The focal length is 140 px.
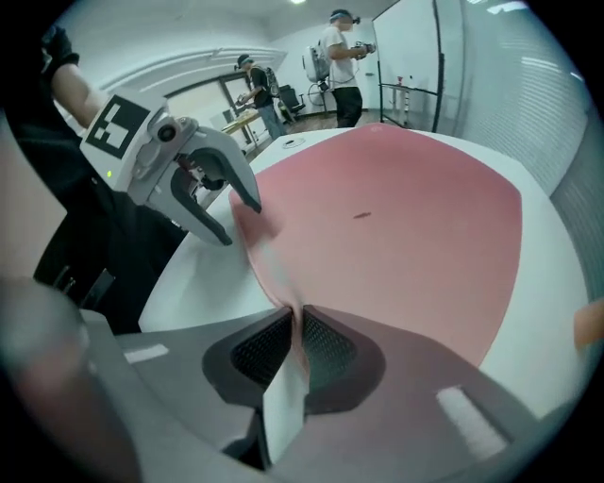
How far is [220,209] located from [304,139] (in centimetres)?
27.9

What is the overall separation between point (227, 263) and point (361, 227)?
15.8 centimetres

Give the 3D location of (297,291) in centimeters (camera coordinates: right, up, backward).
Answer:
(-0.3, -5.0, -12.6)

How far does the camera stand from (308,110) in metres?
3.91

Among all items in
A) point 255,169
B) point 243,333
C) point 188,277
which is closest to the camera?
point 243,333

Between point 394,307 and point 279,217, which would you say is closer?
point 394,307

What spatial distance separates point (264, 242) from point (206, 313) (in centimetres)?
10.4

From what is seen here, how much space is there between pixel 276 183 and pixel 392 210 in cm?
16.7

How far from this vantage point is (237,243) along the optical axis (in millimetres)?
172

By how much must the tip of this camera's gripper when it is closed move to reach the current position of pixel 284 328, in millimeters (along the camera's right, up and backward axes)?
(-5, -13, 16)

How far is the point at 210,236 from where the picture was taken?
0.12 metres

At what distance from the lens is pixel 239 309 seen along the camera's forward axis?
124 millimetres

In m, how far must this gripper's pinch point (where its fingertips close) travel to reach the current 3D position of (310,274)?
0.03

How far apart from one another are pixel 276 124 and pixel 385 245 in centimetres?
281.0

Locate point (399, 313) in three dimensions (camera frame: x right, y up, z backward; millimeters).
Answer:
(88, -68, -102)

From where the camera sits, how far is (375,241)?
5.20 inches

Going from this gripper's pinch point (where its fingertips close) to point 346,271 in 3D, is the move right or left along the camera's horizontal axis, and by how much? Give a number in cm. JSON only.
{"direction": "right", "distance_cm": 4.9}

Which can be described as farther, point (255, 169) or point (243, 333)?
point (255, 169)

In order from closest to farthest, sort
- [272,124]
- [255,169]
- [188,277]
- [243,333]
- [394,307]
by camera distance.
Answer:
[243,333]
[394,307]
[188,277]
[255,169]
[272,124]

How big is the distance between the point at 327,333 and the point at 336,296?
0.05 metres

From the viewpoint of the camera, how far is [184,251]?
0.654ft

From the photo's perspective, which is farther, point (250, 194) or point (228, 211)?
point (228, 211)

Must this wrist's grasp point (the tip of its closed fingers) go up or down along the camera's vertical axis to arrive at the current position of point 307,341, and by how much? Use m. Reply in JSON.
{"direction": "down", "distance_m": 0.026}

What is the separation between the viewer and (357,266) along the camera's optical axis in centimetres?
12.6

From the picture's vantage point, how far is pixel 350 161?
7.88 inches

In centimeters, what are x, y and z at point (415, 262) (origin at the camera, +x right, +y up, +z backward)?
(11.2, -2.5, -11.6)

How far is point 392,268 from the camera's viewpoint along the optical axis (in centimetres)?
11.9
